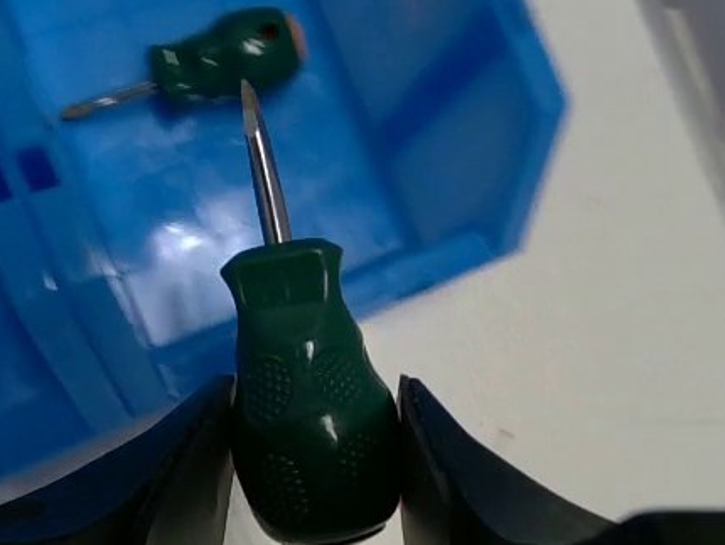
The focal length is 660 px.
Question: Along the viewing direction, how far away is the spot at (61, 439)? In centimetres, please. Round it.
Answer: 24 centimetres from the camera.

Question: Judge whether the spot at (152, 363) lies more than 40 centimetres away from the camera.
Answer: no

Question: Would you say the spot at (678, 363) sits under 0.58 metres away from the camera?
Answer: yes

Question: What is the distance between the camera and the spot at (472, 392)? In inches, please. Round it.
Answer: About 12 inches.

